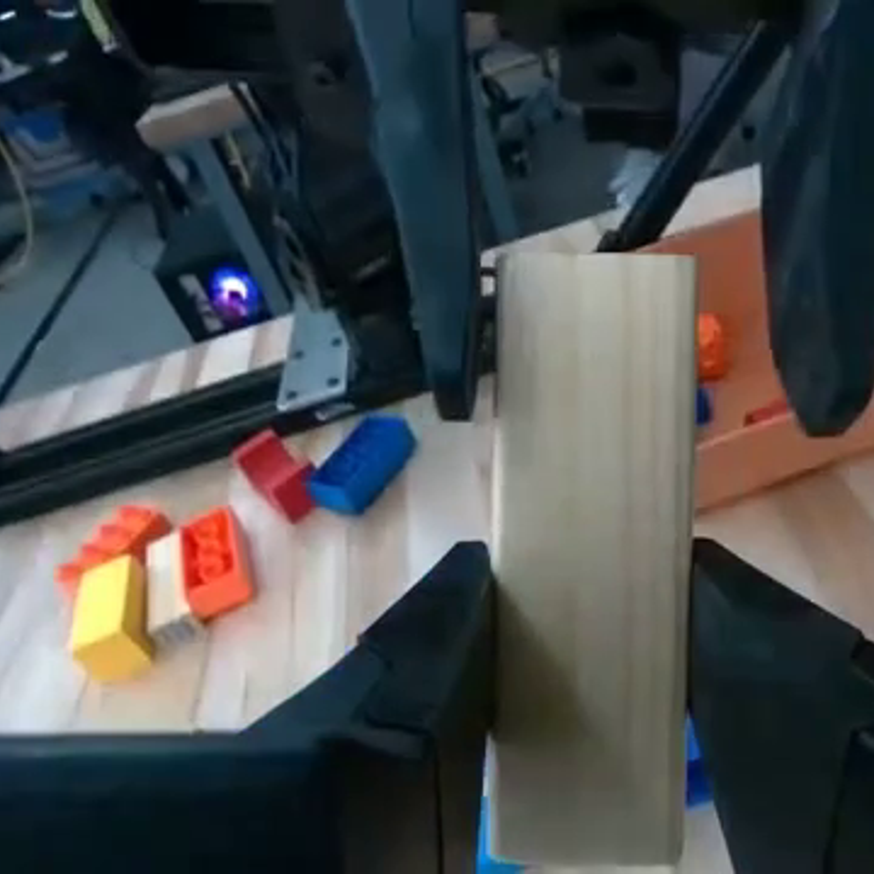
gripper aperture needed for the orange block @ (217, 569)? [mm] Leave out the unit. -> 39
